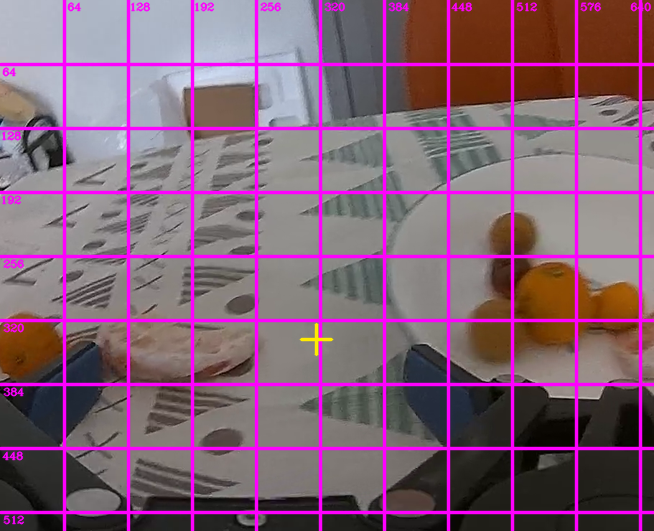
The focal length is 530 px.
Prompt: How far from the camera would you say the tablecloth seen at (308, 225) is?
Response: 358 millimetres

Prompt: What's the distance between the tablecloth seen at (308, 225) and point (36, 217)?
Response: 275 millimetres

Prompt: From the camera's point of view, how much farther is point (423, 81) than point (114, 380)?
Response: 378 millimetres

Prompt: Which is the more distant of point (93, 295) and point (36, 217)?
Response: point (36, 217)

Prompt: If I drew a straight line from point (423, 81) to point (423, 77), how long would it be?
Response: 6 millimetres

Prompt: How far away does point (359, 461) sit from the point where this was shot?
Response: 210 millimetres

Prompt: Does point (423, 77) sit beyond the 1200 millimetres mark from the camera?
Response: nope

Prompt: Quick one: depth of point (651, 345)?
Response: 203 millimetres

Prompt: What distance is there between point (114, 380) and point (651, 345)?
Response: 263 millimetres

